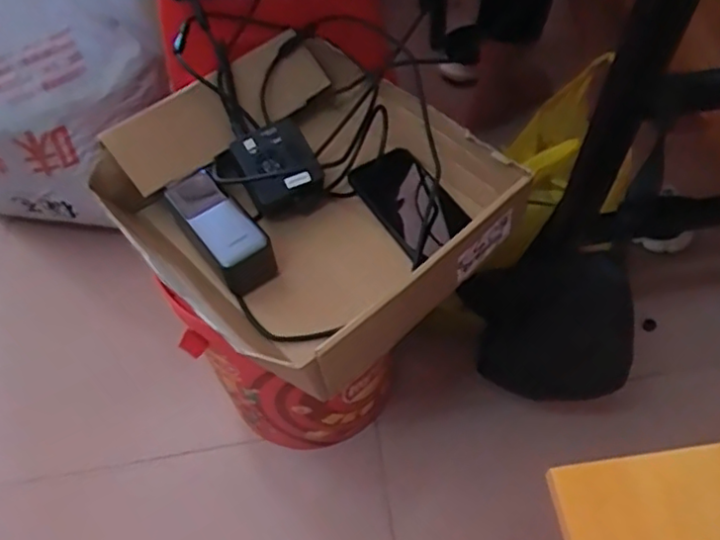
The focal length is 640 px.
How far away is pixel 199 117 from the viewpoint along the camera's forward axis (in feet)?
2.437

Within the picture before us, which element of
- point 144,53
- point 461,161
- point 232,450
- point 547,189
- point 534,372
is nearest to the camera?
point 461,161

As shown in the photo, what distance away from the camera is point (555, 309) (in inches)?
27.69

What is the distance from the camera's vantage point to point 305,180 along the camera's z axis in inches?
25.90

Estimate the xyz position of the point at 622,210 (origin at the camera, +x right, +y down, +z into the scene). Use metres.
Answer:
(0.246, -0.056, 0.601)

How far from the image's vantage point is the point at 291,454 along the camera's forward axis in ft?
3.076

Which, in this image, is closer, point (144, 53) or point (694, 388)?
point (694, 388)

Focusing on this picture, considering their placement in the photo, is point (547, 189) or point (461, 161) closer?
point (461, 161)

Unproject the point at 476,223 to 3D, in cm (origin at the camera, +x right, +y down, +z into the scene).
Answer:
(10.3, -4.1, 56.6)

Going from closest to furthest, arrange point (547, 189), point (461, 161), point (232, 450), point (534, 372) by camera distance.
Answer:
point (461, 161), point (534, 372), point (547, 189), point (232, 450)

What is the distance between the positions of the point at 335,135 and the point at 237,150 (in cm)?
11.6

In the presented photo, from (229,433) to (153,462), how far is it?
0.111 metres

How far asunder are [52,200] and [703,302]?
0.998 meters

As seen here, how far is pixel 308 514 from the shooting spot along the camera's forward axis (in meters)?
0.975

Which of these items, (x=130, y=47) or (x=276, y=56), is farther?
(x=130, y=47)

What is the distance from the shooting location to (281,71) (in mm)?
745

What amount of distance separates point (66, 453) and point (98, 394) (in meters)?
0.095

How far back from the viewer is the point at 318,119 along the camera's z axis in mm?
738

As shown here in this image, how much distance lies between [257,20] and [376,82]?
15.0 cm

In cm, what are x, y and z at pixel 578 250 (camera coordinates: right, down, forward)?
(23.3, -2.1, 68.5)

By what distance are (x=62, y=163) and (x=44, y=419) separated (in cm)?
36.2

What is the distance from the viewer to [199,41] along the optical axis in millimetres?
740

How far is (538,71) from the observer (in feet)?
3.733
